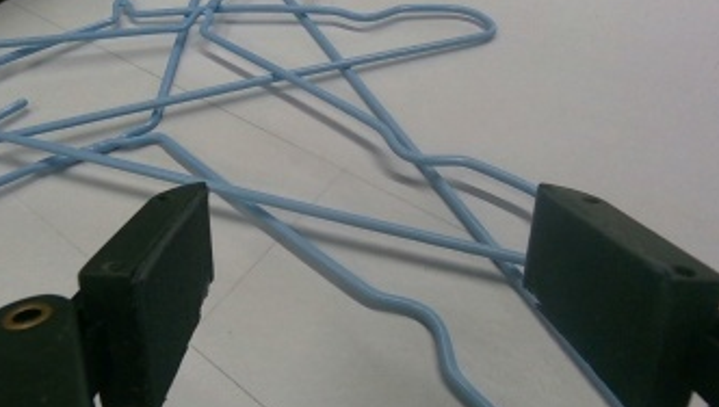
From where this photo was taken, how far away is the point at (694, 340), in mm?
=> 71 mm
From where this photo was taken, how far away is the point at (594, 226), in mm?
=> 82 mm
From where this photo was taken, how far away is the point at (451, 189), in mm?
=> 196 mm
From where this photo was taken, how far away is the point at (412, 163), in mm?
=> 205 mm
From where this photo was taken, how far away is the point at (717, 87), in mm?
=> 232 mm
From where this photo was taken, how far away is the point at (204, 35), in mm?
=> 266 mm
